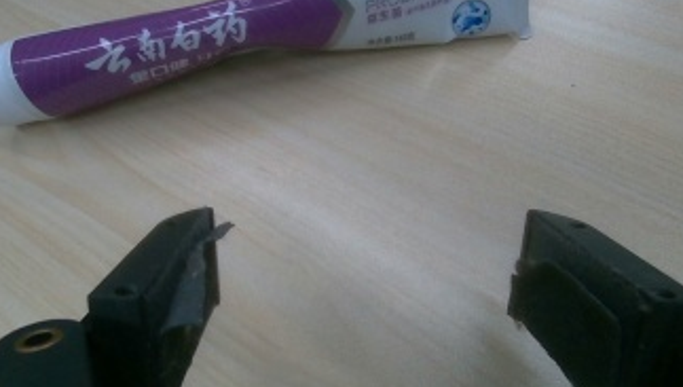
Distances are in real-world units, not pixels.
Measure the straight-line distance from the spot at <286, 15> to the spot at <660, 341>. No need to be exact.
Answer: Roughly 13 centimetres.
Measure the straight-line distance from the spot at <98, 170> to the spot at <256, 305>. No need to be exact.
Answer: Roughly 8 centimetres.
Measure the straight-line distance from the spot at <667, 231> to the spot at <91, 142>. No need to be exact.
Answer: Roughly 19 centimetres.
